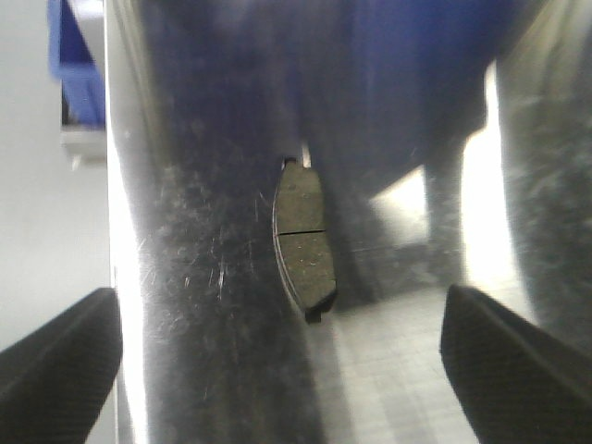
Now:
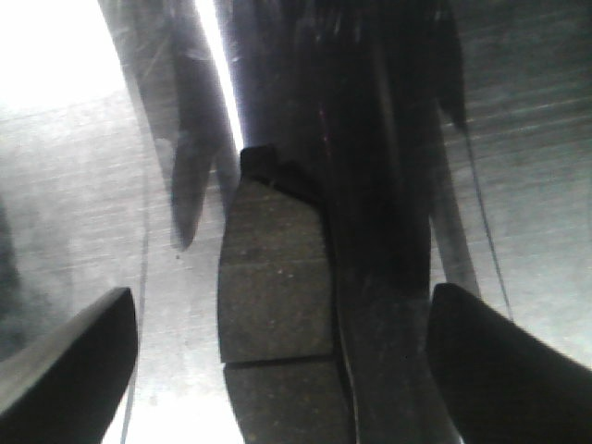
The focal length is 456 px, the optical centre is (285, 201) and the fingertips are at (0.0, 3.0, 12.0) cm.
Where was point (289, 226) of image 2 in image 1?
[306, 177]
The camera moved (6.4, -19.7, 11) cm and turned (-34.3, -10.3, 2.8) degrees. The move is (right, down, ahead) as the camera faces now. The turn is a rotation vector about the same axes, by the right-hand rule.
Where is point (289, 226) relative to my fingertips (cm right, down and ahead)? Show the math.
Same point in image 1: (306, 177)
Lens distortion: small
Without the rotation = (306, 177) rotated by (34.3, 10.3, -2.8) degrees = (400, -157)
Shift in y = -157 - 226 = -383 px
Pixels from centre = -157 - 201 = -358 px
Depth = (focal length * move down - pixels from centre * move ahead) / shift = (456 * (-19.7) - (-358) * 11) / (-383) = (-8983.2 - (-3938)) / (-383) = -5045.2 / (-383) = 13.2 cm
Right of the camera = (x - centre x) * depth / focal length = (289 - 285) * 13.2 / 456 = 0.1 cm
Down from the camera = (y - centre y) * depth / focal length = (226 - 201) * 13.2 / 456 = 0.7 cm
Offset = (right, down, depth) - fingertips = (0.1, 0.7, 13.2) - (0.0, 3.0, 12.0) = (0.1, -2.3, 1.2) cm
Between the fingers? no
